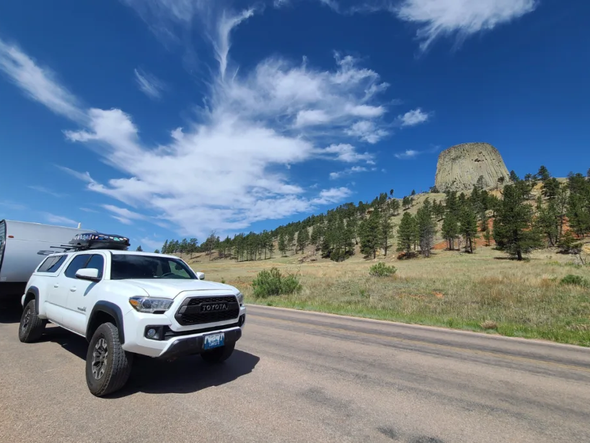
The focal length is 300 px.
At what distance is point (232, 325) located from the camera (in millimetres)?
4925

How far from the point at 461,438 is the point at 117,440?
3605 mm

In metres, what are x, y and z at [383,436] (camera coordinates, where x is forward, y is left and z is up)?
(3.24, -0.95, -2.31)

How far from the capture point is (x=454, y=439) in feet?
10.7

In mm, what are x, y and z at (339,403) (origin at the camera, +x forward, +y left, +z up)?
(4069, -589, -2459)

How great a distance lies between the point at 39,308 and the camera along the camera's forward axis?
254 inches

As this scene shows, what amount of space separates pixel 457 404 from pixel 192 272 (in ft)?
16.9

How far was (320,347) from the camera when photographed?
7.17 metres

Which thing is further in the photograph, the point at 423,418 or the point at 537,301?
the point at 537,301

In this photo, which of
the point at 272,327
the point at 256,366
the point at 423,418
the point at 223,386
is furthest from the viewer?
the point at 272,327

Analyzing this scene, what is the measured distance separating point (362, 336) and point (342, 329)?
50.3 inches

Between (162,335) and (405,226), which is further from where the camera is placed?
(405,226)

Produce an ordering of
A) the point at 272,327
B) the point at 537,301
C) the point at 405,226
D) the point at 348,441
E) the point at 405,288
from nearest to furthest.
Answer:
the point at 348,441 < the point at 272,327 < the point at 537,301 < the point at 405,288 < the point at 405,226

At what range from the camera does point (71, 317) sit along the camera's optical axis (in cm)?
533

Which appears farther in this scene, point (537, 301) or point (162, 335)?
point (537, 301)

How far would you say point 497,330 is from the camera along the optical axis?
10.5 metres

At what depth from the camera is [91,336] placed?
483cm

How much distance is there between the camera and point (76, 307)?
5261mm

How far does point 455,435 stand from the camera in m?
3.34

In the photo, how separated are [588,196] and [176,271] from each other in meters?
91.7

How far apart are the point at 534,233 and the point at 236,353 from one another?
2345 inches

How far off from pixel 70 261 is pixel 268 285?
15349mm

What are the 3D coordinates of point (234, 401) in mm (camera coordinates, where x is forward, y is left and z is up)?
(4020, 817, -2405)
